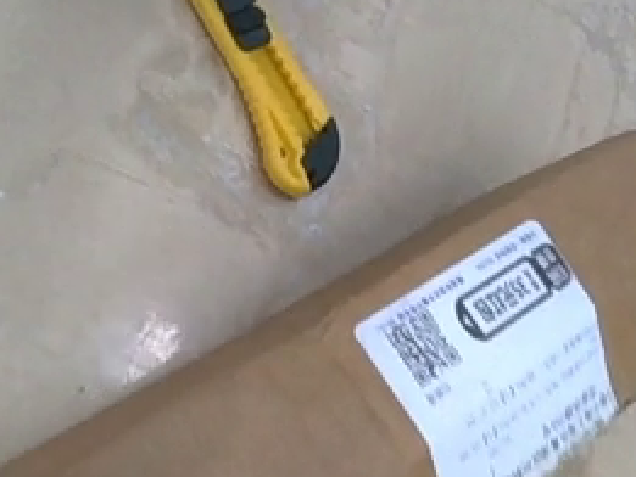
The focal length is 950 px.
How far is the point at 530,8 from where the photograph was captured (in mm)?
422

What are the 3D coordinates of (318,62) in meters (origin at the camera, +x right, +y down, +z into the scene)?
(0.000, -0.062, 0.348)

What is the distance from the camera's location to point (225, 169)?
313mm

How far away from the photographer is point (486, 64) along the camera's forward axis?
0.397m

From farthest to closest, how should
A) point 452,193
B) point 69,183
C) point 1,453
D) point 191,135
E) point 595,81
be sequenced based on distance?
point 595,81, point 452,193, point 191,135, point 69,183, point 1,453

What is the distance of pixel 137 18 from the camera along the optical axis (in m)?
0.311

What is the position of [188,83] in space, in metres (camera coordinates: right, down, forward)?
(-0.042, -0.049, 0.315)

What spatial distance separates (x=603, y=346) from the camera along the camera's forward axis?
269 millimetres

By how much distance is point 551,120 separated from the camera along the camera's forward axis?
41.1 cm

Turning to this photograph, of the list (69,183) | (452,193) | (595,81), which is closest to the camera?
(69,183)

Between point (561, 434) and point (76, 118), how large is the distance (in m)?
0.168

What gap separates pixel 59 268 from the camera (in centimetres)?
27.2

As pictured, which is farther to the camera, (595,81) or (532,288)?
(595,81)

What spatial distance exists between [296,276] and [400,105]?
0.285ft

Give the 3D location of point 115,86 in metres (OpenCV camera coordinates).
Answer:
(-0.063, -0.046, 0.300)

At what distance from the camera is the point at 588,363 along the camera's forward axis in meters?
0.264

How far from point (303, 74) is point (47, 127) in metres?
0.091

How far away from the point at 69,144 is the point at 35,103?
1.5 centimetres

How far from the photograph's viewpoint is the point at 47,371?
0.261 metres

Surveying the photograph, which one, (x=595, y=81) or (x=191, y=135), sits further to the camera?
(x=595, y=81)

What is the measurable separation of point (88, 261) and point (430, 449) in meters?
0.117

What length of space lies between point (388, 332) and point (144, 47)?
0.136 m

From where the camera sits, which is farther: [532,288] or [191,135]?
[191,135]
